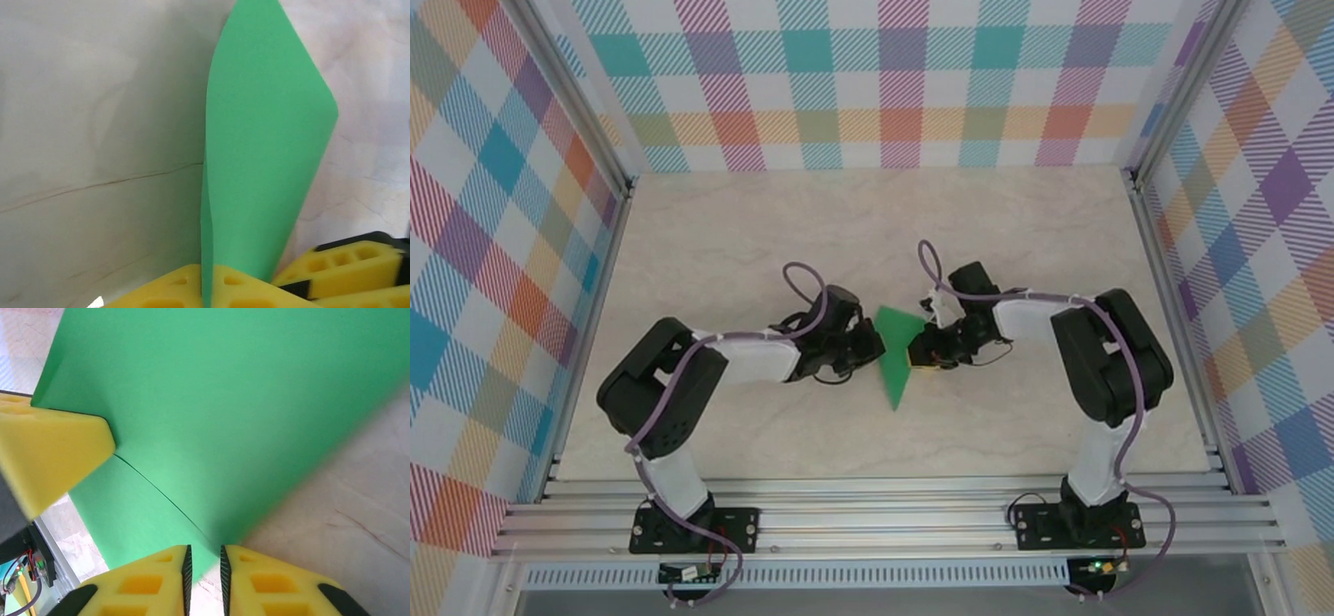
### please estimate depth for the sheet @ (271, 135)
0.129 m.

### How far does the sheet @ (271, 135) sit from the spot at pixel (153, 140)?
0.055 m.

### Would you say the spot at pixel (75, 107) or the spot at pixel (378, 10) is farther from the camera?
The spot at pixel (378, 10).

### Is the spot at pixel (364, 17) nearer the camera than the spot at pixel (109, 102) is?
No.

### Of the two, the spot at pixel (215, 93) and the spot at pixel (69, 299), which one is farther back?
The spot at pixel (215, 93).

